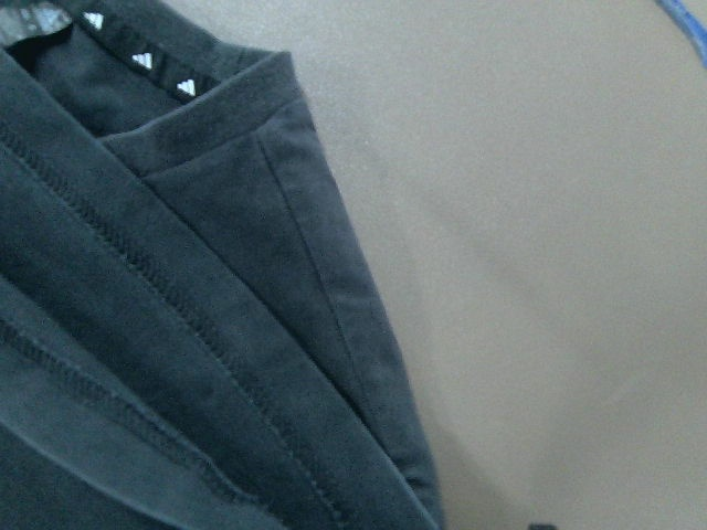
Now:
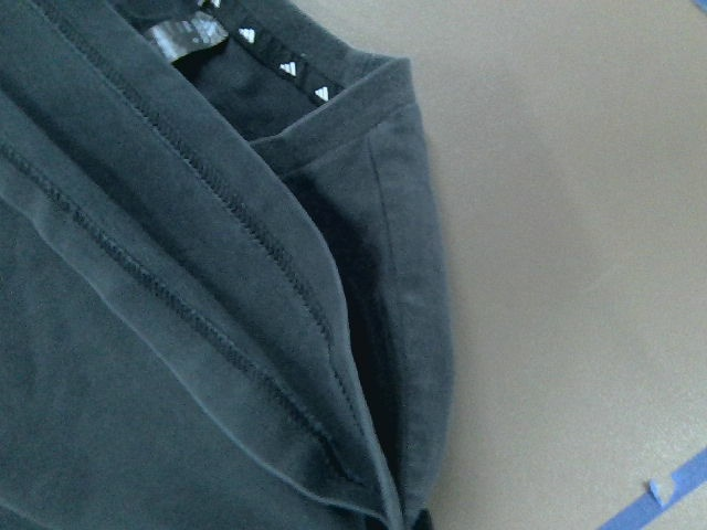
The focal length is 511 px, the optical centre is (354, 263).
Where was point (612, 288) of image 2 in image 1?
[638, 399]
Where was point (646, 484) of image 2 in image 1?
out of view
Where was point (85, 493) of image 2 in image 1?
out of view
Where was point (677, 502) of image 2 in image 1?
out of view
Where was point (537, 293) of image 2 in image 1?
[545, 404]
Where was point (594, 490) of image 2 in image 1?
out of view
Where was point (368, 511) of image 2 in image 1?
out of view
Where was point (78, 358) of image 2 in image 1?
out of view
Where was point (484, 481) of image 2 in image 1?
out of view
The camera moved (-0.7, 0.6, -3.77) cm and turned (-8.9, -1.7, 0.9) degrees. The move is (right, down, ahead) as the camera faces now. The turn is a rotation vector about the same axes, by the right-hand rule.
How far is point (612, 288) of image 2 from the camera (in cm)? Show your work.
Match in image 1: (638, 399)
Lens distortion: small
With the camera's turn undone = (638, 399) rotated by (8.9, 1.7, -0.9) degrees = (651, 314)
Parallax in x = 651 - 612 = 39 px
Pixels from centre = 651 - 354 = 297 px
Depth = (focal length · move right - pixels from centre · move ahead) / parallax = (511 · (-0.7) - 297 · (-3.77)) / 39 = (-357.7 - (-1119.69)) / 39 = 761.99 / 39 = 19.5 cm
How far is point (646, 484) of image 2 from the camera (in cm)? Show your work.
Match in image 1: out of view, so can't triangulate
Depth by eye ≈ 19.4 cm
